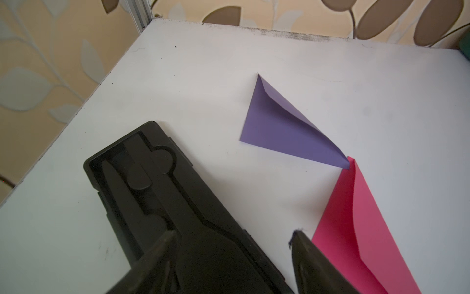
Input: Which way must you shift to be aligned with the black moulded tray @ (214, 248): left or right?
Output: Left
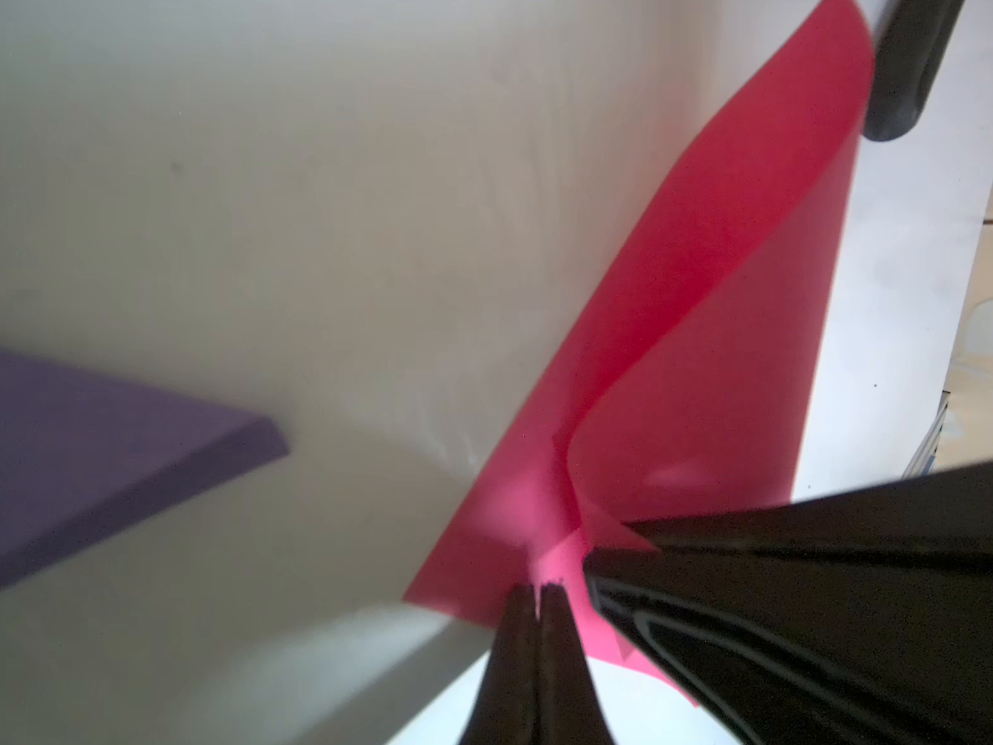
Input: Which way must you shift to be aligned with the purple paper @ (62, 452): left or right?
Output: Left
